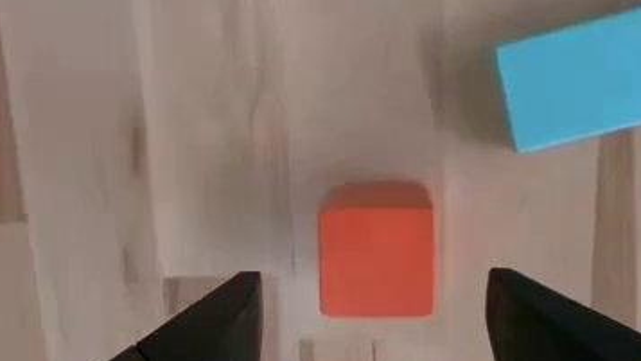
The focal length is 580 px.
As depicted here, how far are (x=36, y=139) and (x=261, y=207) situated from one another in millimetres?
76

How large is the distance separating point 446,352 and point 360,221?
0.064 m

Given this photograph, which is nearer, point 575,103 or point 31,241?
point 575,103

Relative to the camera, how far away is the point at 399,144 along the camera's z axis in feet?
0.571

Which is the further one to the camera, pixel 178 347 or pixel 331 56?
pixel 331 56

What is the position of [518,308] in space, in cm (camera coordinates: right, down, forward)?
(3.1, 2.0, 9.0)

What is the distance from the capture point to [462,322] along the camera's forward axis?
0.594ft

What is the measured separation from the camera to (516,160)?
17.1 centimetres

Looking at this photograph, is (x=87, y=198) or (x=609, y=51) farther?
(x=87, y=198)

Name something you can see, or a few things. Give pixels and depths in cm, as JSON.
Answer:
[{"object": "teal bar", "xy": [623, 44], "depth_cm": 14.9}, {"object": "small red cube", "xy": [374, 250], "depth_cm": 15.0}]

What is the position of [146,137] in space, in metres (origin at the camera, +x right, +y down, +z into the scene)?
(-0.054, -0.013, 0.183)

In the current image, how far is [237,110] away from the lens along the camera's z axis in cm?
17.8

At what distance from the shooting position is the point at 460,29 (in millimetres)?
167

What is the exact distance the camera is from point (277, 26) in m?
0.173

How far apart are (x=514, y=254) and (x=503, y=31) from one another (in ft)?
0.216

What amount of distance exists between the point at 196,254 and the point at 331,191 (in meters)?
0.049

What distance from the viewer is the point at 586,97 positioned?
0.152 meters

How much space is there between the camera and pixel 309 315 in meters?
0.186
